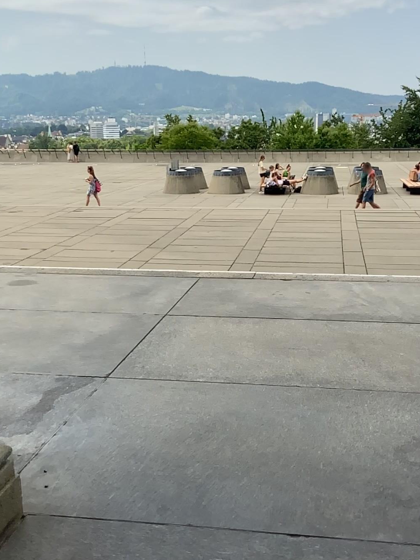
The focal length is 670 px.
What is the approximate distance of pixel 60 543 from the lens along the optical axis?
7.55ft

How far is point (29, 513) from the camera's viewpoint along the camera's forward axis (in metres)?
2.49

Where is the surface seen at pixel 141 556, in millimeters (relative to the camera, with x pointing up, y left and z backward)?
(-919, 226, -2222)

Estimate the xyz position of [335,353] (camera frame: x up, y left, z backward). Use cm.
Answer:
(-46, -80, -419)

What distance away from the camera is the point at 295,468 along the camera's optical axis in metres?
2.77

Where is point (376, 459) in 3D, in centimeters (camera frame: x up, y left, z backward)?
(-77, -71, -282)

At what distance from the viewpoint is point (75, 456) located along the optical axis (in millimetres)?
2906

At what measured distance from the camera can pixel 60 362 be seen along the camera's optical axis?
4103mm

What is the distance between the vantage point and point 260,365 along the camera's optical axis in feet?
13.2

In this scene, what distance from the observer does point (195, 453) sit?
293 cm

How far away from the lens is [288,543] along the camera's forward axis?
7.43 ft

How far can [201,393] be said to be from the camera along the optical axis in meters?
3.61
